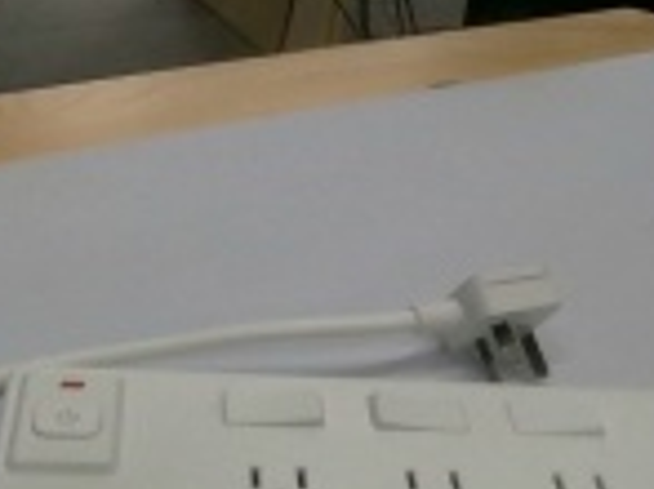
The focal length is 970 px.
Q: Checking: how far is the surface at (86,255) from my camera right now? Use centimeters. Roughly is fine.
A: 37 cm.
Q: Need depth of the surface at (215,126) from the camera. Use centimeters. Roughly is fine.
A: 47 cm.
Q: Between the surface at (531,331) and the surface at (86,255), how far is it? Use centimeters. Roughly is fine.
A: 17 cm.
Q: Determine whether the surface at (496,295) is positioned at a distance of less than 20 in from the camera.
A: Yes.
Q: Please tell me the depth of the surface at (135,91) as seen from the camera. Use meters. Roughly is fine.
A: 0.53 m.
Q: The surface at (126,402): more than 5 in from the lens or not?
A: Yes.
